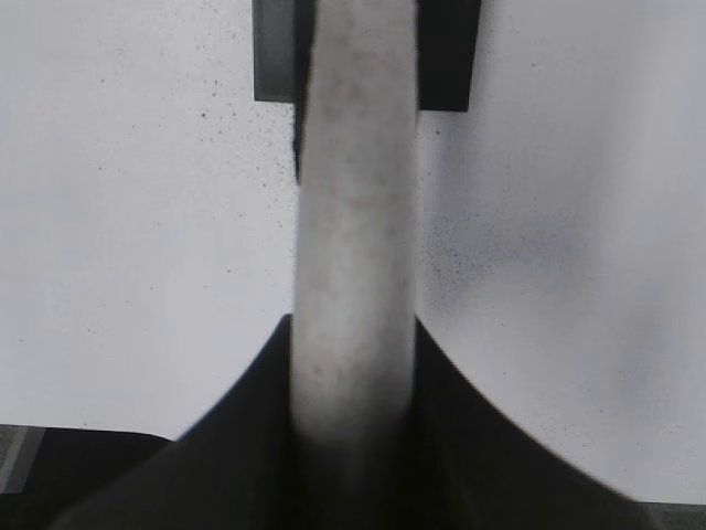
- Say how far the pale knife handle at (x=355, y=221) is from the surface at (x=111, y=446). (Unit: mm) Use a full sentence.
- The distance of the pale knife handle at (x=355, y=221) from the surface at (x=111, y=446) is about 297 millimetres.
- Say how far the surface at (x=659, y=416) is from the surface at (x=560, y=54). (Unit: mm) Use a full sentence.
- The distance of the surface at (x=659, y=416) from the surface at (x=560, y=54) is about 173 millimetres.
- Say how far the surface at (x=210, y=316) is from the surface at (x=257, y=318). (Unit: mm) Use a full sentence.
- The distance of the surface at (x=210, y=316) from the surface at (x=257, y=318) is about 21 millimetres.
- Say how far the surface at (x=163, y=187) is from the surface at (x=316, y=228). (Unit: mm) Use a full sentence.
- The distance of the surface at (x=163, y=187) from the surface at (x=316, y=228) is about 149 millimetres.
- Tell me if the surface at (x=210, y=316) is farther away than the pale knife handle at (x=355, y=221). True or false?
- True
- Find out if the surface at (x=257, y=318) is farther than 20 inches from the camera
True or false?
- False
